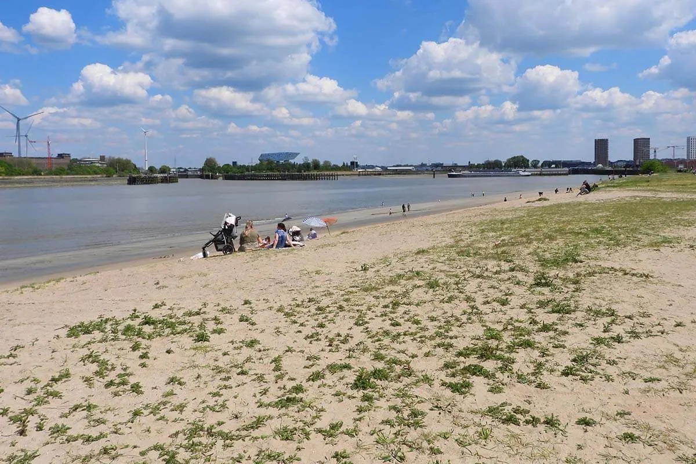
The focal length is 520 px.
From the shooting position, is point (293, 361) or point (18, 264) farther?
point (18, 264)

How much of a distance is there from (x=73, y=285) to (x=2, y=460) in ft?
31.9

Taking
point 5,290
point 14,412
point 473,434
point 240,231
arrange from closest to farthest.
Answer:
point 473,434
point 14,412
point 5,290
point 240,231

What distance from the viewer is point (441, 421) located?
5.26 m

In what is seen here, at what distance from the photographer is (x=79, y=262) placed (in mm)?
21250

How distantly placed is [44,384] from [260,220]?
34.7 metres

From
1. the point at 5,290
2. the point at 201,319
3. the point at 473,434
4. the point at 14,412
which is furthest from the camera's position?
the point at 5,290

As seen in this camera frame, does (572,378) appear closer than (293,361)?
Yes

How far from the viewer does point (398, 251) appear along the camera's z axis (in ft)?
51.1

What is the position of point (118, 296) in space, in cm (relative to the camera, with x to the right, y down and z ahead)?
(-516, 144, 1170)

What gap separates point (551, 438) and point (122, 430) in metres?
4.32

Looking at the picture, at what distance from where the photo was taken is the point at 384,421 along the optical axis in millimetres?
5328

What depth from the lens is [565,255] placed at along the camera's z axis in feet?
40.8

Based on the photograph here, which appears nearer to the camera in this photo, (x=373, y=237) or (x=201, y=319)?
(x=201, y=319)

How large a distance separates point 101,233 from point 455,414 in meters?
33.0

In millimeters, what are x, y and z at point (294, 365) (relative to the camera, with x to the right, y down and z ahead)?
(-707, 1781, 6930)

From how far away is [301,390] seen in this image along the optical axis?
6.12m

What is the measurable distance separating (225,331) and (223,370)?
65.7 inches

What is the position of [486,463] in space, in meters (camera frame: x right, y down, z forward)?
(1.21, 2.02, 4.54)

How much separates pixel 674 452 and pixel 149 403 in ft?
17.6

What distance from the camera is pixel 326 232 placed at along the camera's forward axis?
2897 centimetres

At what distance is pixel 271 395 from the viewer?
6.08 m

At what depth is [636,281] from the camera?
9.85 m
